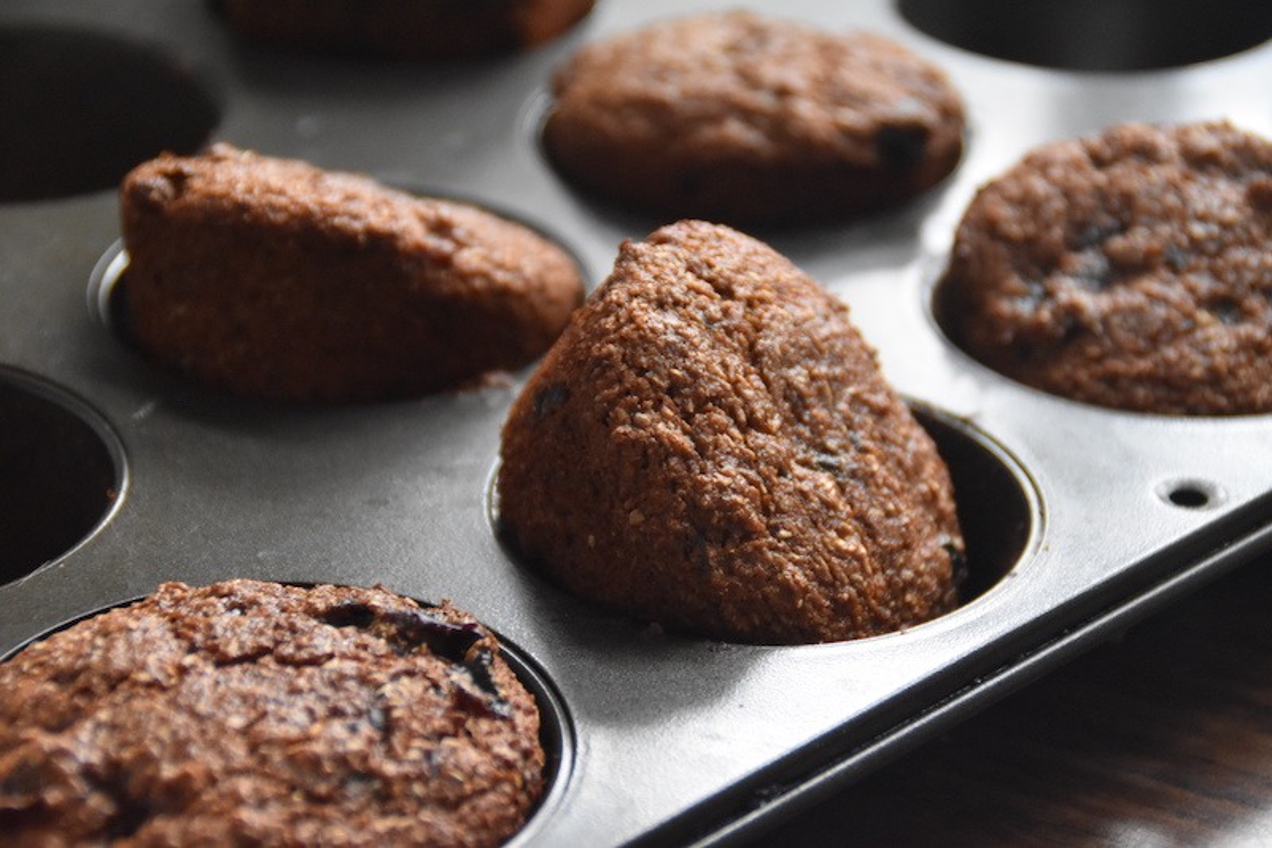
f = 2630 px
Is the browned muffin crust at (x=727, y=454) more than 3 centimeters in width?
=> Yep
